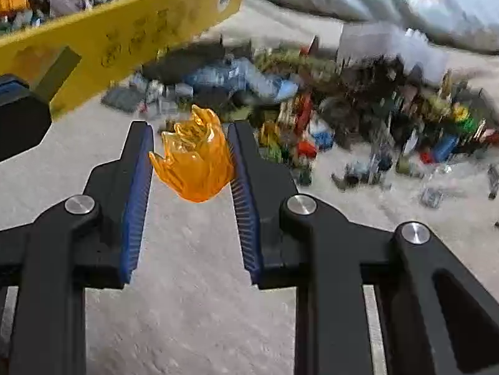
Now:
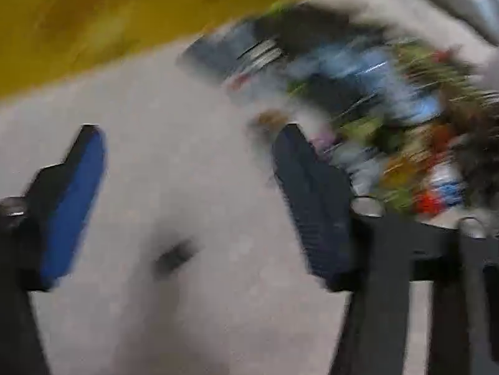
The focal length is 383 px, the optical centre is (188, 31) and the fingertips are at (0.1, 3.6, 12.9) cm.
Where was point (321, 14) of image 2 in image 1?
[199, 47]
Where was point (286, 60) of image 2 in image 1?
[172, 86]
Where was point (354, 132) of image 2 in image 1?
[233, 119]
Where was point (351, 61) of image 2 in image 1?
[221, 73]
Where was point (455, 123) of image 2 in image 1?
[319, 90]
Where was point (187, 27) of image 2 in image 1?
[99, 85]
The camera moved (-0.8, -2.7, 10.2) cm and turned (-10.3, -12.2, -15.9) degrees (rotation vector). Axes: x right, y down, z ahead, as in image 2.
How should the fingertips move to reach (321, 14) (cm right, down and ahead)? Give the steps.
Same point in image 1: (199, 47)
Lens distortion: too large to triangulate
Estimated depth: about 28.8 cm
Right of the camera: about 10.5 cm
Down from the camera: about -1.4 cm
From the fingertips = (right, down, depth) - fingertips = (10.5, -1.4, 28.8) - (0.1, 3.6, 12.9) = (10.4, -5.0, 15.9) cm
Between the fingers? no
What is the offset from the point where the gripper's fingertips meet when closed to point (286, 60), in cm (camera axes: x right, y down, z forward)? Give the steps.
Same point in image 1: (172, 86)
Lens distortion: small
Without the rotation = (172, 86) rotated by (10.3, 12.2, 15.9) degrees = (248, 22)
Shift in x = 248 - 286 = -38 px
Pixels from centre = 248 - 188 = 60 px
Depth = (focal length * move right - pixels from centre * move ahead) / shift = (383 * (-0.8) - 60 * 10.2) / (-38) = (-306.4 - 612) / (-38) = -918.4 / (-38) = 24.2 cm
Right of the camera: about 6.4 cm
Down from the camera: about 1.8 cm
From the fingertips = (right, down, depth) - fingertips = (6.4, 1.8, 24.2) - (0.1, 3.6, 12.9) = (6.3, -1.8, 11.3) cm
Between the fingers? no
